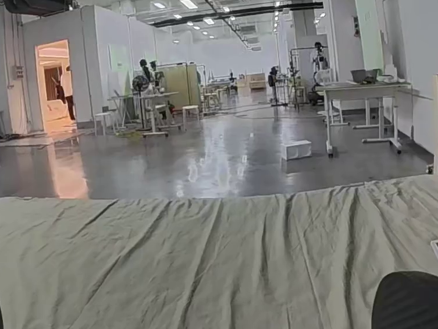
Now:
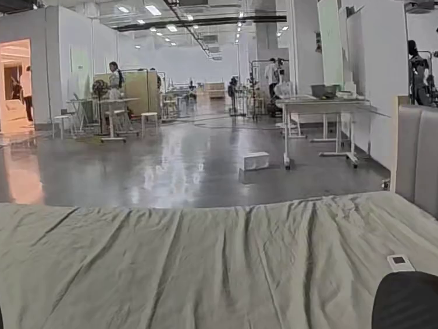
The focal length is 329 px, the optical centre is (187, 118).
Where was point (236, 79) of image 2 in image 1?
[276, 69]
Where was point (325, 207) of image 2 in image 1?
[367, 192]
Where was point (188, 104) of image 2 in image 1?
[229, 96]
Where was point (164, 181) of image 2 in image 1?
[208, 174]
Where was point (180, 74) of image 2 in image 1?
[220, 66]
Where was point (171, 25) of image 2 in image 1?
[208, 18]
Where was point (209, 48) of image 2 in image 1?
[247, 38]
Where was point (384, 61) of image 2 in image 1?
[423, 43]
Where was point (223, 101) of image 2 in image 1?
[264, 92]
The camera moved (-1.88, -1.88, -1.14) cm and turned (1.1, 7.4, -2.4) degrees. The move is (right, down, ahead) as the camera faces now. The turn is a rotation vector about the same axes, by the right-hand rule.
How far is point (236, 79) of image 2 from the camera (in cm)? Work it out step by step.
In image 1: (276, 69)
Lens distortion: small
With the camera's turn undone = (276, 69) rotated by (-1.1, -7.4, 2.4) degrees = (233, 79)
Parallax in x = 233 - 236 = -3 px, too small to triangulate
Depth ≈ 756.9 cm
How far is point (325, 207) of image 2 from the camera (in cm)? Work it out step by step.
In image 1: (367, 192)
Lens distortion: too large to triangulate
Depth ≈ 109.5 cm
